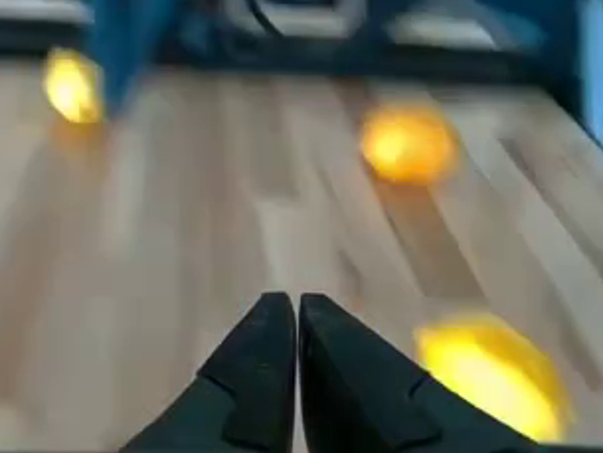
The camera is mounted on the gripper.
From the camera's point of view, which is nearer: the spot at (431, 359) or the spot at (566, 107)? Tell me briefly. Answer: I'd say the spot at (431, 359).
Depth reading at the spot at (317, 222)? Tell me briefly. Answer: The spot at (317, 222) sits about 440mm away.
Work out how far the spot at (443, 109) is from the camera's viewpoint. Tell me briefly. Answer: Roughly 608mm.
Estimate the distance between the camera and the spot at (267, 222). Tell me briefly. Answer: 431mm, roughly.
Quick one: the spot at (327, 52) nearer the lens than the spot at (337, 436)? Write 1 for yes and 0 for no. Answer: 0
